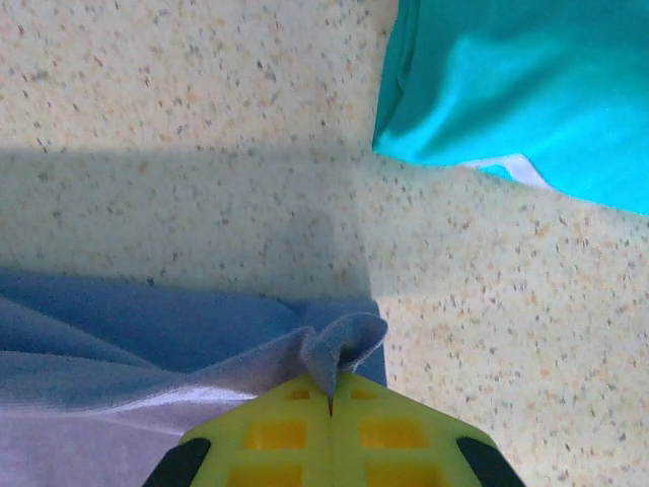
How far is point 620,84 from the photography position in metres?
0.127

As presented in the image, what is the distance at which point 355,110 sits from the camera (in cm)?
18.2

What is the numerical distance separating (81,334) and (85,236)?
4.3cm

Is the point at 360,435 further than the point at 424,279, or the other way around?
the point at 424,279

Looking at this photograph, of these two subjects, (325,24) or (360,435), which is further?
(325,24)

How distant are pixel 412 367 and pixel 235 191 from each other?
11.6 centimetres

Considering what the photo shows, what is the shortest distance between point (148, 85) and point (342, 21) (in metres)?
0.092

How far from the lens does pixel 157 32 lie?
0.176 metres

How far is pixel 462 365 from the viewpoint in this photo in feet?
0.618

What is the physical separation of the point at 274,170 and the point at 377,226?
0.176ft

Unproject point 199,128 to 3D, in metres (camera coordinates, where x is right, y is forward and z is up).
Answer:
(-0.057, 0.178, 0.054)

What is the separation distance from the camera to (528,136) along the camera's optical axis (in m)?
0.141

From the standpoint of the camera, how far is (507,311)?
0.189 metres

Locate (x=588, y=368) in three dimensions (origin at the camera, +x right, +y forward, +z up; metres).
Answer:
(0.129, 0.192, -0.059)

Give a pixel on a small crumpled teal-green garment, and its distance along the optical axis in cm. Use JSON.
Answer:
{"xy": [517, 91], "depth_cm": 13.3}

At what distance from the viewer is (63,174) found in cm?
17.5

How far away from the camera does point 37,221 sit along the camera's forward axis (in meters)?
0.174
